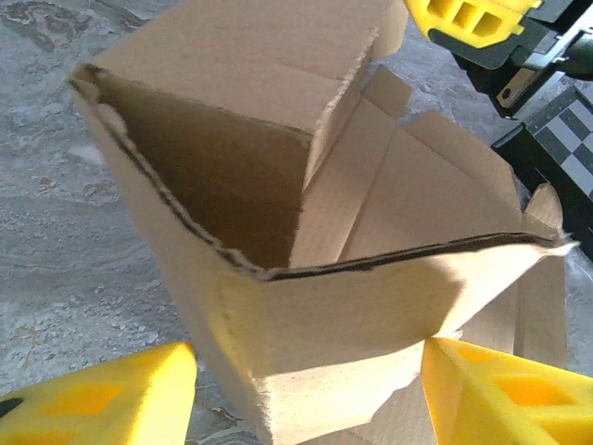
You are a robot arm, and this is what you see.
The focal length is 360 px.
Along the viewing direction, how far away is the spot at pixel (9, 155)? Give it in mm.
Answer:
208 millimetres.
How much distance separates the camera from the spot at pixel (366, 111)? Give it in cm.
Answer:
35.0 centimetres.
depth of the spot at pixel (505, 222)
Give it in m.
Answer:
0.356 metres.
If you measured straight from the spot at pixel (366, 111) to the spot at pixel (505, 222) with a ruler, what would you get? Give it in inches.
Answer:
6.9 inches.
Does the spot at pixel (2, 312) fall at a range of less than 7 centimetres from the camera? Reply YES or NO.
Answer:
NO.
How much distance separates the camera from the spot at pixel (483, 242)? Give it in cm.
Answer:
6.0 centimetres.
